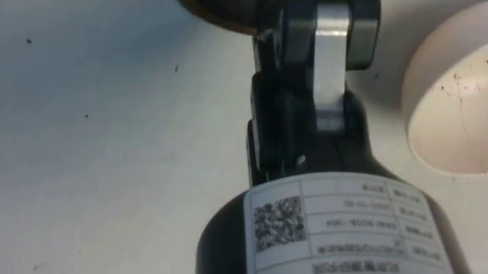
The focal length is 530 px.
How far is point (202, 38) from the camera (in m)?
0.310
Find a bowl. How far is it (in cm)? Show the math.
Position in the image: (449, 116)
Opposite edges: (444, 22), (444, 172)
Size in the image = 172 - 22 = 150 px
True size: about 9.2 cm
Depth = focal length * true size / size in the image = 530 * 9.2 / 150 = 32.5 cm
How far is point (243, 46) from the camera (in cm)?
31.7
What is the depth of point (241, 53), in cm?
32.0
